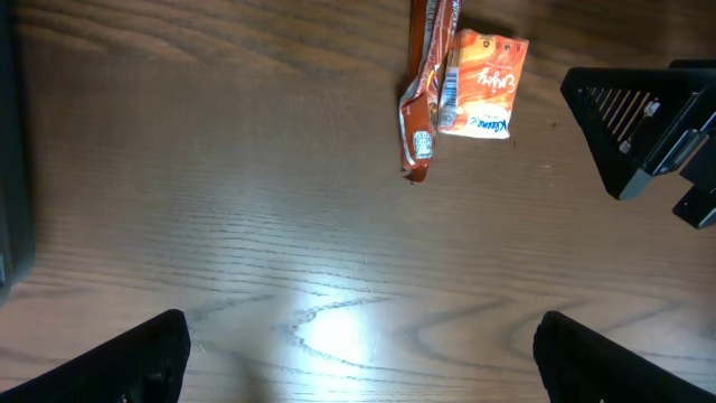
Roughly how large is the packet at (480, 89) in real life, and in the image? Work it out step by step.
True span ≈ 7.2 cm
Edges: (472, 137), (490, 35)
Apparent span = sqrt((490 - 472)^2 + (137 - 35)^2) = 104 px
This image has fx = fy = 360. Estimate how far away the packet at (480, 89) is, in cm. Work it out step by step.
Depth = focal length * true span / apparent span = 360 * 7.2 / 104 = 24.9 cm
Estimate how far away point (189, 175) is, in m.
0.278
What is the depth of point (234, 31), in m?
0.260
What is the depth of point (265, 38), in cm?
26.3
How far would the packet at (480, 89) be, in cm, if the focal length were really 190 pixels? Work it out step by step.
Depth = focal length * true span / apparent span = 190 * 7.2 / 104 = 13.2 cm
